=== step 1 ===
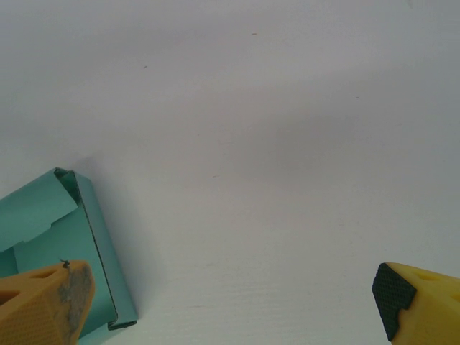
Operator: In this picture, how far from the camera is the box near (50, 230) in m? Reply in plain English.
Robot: Its depth is about 0.282 m.
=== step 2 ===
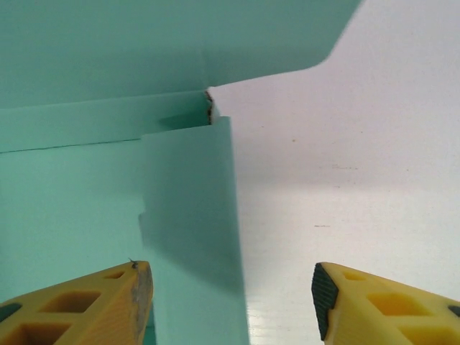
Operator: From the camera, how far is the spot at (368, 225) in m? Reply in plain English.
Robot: Somewhere near 0.149 m.
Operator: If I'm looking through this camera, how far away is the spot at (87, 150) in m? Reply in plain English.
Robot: Approximately 0.142 m.
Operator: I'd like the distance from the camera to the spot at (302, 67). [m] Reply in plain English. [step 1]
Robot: It's about 0.280 m away.
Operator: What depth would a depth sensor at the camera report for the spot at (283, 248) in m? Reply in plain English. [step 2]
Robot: Looks like 0.148 m.
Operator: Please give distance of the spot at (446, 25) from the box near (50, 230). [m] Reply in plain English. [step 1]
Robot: roughly 0.435 m
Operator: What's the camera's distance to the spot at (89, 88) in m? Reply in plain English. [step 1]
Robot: 0.323 m, roughly.
